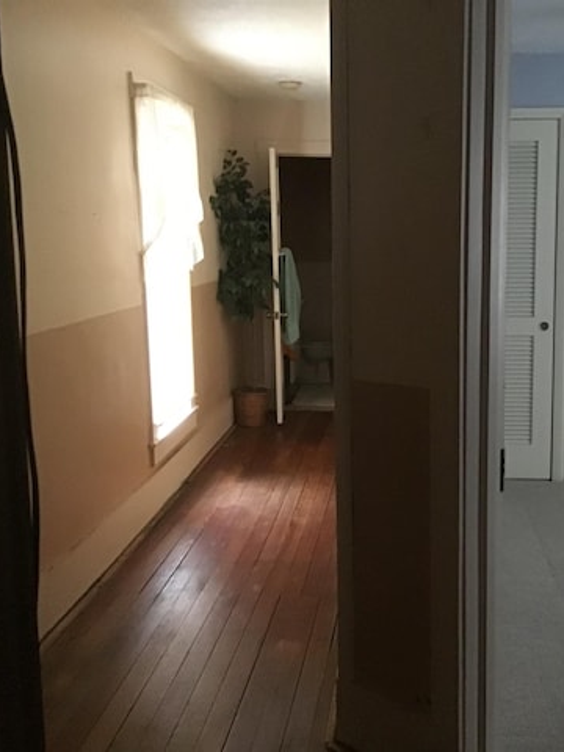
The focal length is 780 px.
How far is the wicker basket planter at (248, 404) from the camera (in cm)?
594.1
